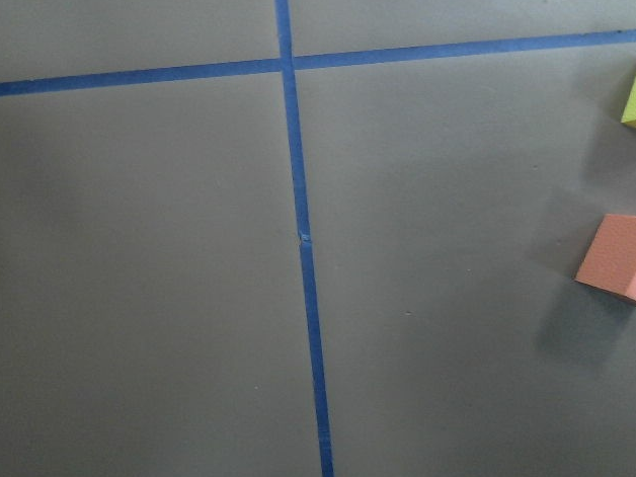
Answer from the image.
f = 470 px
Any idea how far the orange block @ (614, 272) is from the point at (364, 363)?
20.2 cm
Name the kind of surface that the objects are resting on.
A smooth, flat grey surface
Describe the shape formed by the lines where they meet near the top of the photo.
The lines meet to form a cross.
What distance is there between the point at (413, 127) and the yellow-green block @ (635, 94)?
17.7 cm
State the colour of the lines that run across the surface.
The lines are blue.
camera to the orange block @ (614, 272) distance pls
35.0 cm
